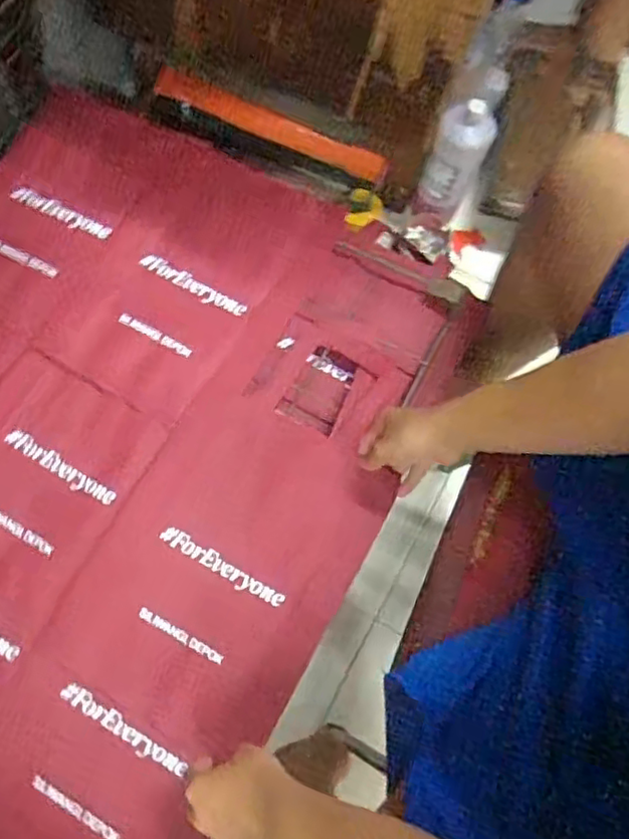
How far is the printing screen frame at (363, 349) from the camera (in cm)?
76.5
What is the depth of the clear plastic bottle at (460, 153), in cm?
104.5
